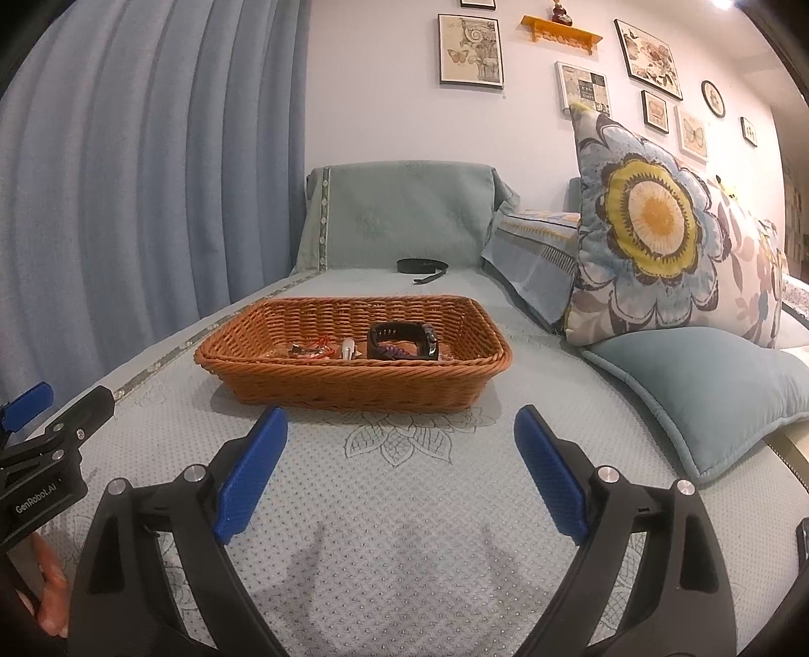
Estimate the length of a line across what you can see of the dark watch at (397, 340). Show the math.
Real size ~ 6.4 cm
Endpoints: (367, 340), (437, 341)
Apparent size = sqrt((437 - 367)**2 + (341 - 340)**2) = 70 px
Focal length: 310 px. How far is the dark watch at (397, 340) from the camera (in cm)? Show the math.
Depth = focal length * real size / apparent size = 310 * 6.4 / 70 = 28.3 cm
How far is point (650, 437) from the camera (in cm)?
23.3
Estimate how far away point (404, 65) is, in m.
1.092
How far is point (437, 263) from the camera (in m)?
1.113
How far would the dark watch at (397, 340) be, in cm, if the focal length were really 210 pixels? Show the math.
Depth = focal length * real size / apparent size = 210 * 6.4 / 70 = 19.2 cm
